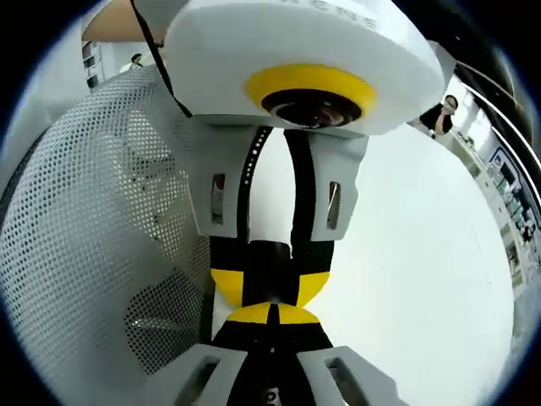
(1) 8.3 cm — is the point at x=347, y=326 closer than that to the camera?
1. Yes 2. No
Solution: 2
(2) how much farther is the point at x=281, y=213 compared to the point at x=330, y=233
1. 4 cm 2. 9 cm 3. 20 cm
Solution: 2
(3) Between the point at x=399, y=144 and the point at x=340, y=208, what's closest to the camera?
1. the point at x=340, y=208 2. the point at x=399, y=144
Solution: 1
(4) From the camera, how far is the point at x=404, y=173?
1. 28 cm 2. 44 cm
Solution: 1
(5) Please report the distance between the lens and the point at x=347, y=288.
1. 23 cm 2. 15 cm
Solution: 2
